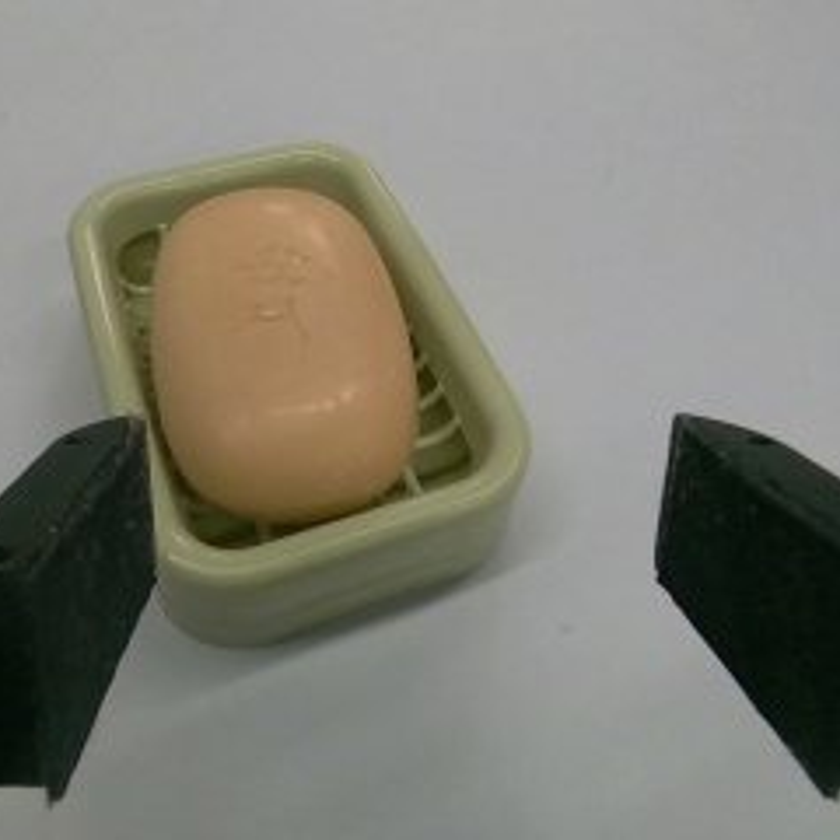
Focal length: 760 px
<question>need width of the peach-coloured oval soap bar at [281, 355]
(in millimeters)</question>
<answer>56 millimeters</answer>
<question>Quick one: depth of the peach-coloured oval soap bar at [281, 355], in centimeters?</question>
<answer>15.7 centimeters</answer>
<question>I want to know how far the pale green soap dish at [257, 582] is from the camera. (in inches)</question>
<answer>5.6 inches</answer>
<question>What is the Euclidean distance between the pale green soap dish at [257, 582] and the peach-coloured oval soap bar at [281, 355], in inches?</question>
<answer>1.8 inches</answer>
